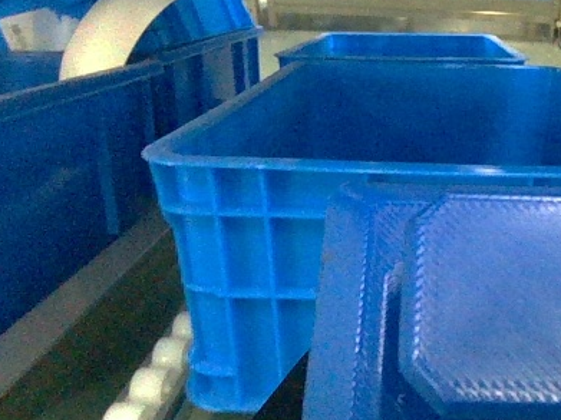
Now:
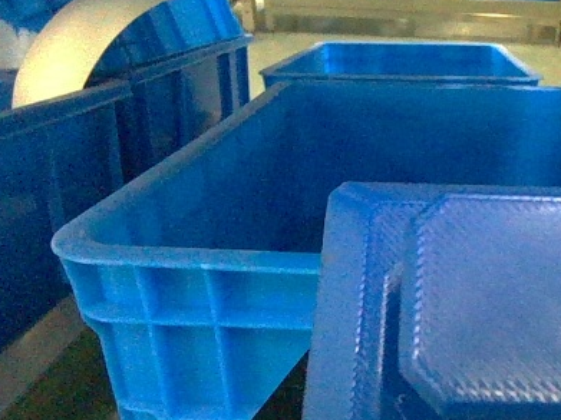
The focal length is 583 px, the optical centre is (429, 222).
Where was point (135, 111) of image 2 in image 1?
[166, 87]
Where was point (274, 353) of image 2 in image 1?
[310, 239]
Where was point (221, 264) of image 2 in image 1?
[272, 166]
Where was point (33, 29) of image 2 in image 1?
[74, 15]
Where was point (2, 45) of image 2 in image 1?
[45, 30]
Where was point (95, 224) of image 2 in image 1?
[171, 144]
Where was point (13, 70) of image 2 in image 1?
[57, 51]
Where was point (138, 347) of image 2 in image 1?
[205, 236]
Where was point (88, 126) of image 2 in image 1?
[128, 98]
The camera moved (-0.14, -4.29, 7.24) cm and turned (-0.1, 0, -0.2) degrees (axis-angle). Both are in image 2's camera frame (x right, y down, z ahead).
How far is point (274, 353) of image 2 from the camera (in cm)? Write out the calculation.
In image 1: (310, 239)
Lens distortion: small
With the camera's turn undone = (310, 239) rotated by (0.1, 0, 0.2) degrees = (310, 238)
Parallax in y = 238 - 353 = -115 px
Pixels from centre = 238 - 222 = 16 px
Depth = (focal length × move down - pixels from centre × move ahead) / parallax = (583 × (-4.29) - 16 × 7.24) / (-115) = (-2501.07 - 115.84) / (-115) = -2616.91 / (-115) = 22.8 cm
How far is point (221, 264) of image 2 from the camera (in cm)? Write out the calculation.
In image 1: (272, 166)
Lens distortion: small
With the camera's turn undone = (272, 166) rotated by (0.1, 0, 0.2) degrees = (272, 164)
Parallax in y = 164 - 264 = -100 px
Pixels from centre = 164 - 222 = -58 px
Depth = (focal length × move down - pixels from centre × move ahead) / parallax = (583 × (-4.29) - (-58) × 7.24) / (-100) = (-2501.07 - (-419.92)) / (-100) = -2081.15 / (-100) = 20.8 cm
